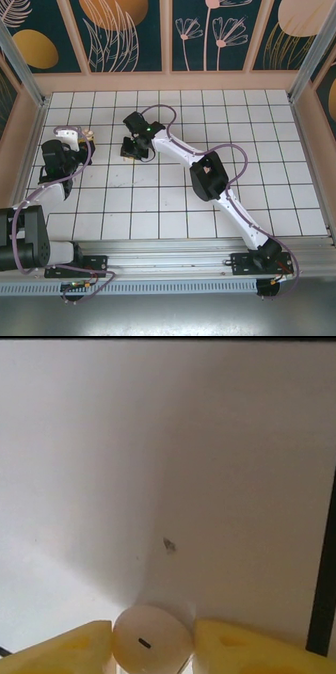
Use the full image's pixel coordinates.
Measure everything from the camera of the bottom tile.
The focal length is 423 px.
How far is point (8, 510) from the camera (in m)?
0.119
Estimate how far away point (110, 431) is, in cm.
9.2
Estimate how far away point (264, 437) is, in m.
0.074
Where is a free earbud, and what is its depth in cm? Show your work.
Position in the image: (149, 641)
Edge pixels: (114, 624), (186, 666)
Size in pixels = sqrt((186 - 114)^2 + (666 - 624)^2) = 83 px
True size: about 1.8 cm
Distance = focal length * true size / size in pixels = 423 * 1.8 / 83 = 9.2 cm
